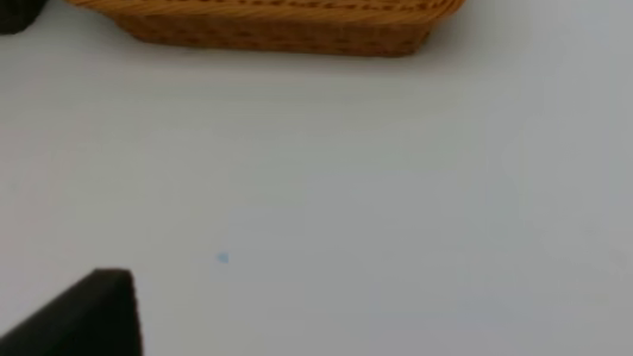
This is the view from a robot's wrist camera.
Measured against the claw, the tan basket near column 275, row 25 lies left.
